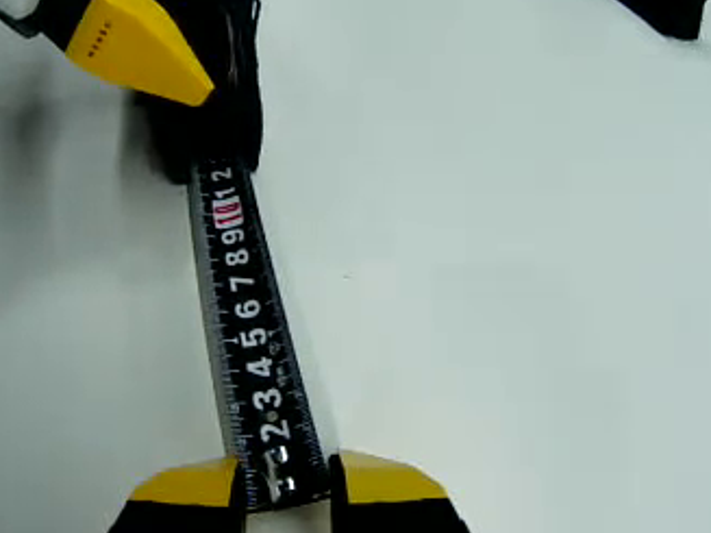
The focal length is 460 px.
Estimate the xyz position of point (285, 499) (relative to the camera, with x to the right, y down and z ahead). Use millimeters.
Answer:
(-16, 61, 108)

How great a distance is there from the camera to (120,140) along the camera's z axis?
0.617ft

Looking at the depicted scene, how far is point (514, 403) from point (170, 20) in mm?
167

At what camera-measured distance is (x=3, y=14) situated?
101 millimetres

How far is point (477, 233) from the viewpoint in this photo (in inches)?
6.93

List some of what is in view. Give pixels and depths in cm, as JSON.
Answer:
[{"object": "case", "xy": [211, 33], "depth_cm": 13.7}, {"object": "numbered blade", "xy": [251, 338], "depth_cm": 13.1}]

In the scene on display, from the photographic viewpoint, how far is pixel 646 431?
0.455 feet

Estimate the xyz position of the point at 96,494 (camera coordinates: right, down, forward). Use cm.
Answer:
(-7.5, 7.2, 11.3)

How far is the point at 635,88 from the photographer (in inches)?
9.90

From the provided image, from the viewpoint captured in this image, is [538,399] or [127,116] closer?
[538,399]

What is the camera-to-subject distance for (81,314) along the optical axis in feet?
0.47

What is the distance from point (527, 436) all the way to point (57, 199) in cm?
20.5

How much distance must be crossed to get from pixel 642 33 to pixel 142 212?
405 millimetres

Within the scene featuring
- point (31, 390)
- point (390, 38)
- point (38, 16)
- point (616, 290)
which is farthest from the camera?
point (390, 38)

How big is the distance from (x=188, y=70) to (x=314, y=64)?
0.367 ft

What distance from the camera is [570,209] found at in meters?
0.19

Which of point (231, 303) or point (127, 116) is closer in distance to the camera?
point (231, 303)

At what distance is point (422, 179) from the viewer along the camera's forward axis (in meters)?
0.19
